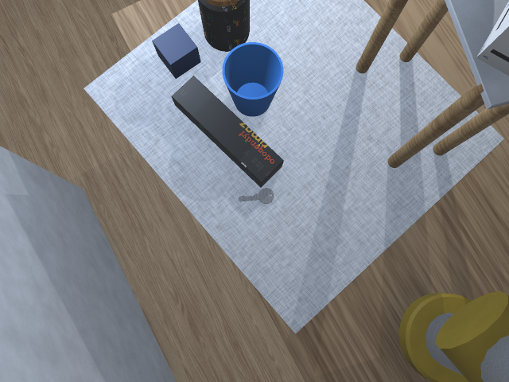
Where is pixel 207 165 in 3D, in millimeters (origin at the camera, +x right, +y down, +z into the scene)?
(-69, -37, 672)

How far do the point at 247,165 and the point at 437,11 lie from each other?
0.31 metres

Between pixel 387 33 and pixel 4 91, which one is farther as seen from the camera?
pixel 4 91

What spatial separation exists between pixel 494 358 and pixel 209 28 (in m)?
0.53

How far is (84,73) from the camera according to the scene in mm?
1459

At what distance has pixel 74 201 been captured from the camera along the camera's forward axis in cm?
123.2

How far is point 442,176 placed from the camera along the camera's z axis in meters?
0.67

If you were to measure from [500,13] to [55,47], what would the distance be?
140.7 centimetres

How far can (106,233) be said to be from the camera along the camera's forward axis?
4.482 ft

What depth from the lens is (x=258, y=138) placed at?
642mm

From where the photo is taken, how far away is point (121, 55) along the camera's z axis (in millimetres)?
1472

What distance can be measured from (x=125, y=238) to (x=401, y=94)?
0.95 meters

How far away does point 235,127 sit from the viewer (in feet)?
2.11

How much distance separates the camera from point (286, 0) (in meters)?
0.72

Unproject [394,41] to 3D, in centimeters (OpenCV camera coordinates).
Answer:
(22.0, -23.4, 71.2)

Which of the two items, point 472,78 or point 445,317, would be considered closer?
point 445,317

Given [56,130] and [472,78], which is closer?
[472,78]

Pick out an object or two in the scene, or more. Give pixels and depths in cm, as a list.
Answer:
- cup [252, 76]: 67.7 cm
- block [176, 51]: 65.4 cm
